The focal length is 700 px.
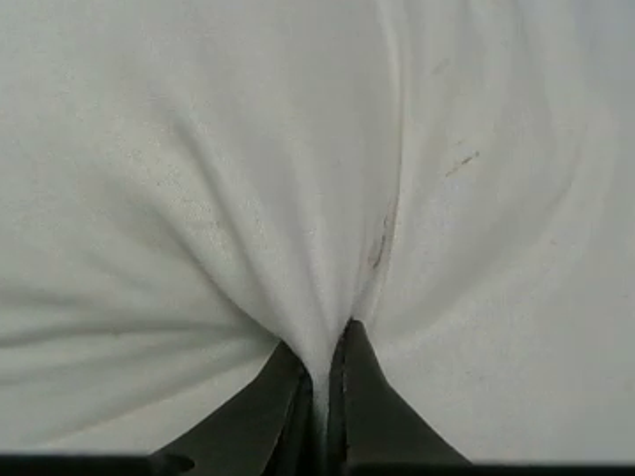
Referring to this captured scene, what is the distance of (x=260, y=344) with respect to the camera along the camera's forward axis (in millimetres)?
156

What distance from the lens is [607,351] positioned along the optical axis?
19.3 cm

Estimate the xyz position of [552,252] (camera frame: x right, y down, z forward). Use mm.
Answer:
(68, 4, 196)

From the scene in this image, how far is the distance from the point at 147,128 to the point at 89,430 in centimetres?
6.8

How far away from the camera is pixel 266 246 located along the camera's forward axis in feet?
0.475

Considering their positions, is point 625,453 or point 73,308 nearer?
point 73,308

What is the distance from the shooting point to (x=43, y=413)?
0.503 ft

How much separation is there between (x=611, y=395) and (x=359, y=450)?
0.139 m

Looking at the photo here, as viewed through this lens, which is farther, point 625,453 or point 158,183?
point 625,453

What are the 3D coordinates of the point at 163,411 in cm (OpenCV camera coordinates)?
(-3.4, 3.9, 15.5)

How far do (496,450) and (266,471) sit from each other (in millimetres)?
123

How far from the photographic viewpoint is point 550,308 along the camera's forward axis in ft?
0.628

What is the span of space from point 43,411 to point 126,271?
0.119ft

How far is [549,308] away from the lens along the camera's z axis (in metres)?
0.191

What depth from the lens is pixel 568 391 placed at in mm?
187

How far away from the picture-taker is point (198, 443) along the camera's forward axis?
8.2 centimetres

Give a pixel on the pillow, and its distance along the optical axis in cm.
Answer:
(145,91), 15.8 cm

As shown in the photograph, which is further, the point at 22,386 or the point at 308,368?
the point at 22,386
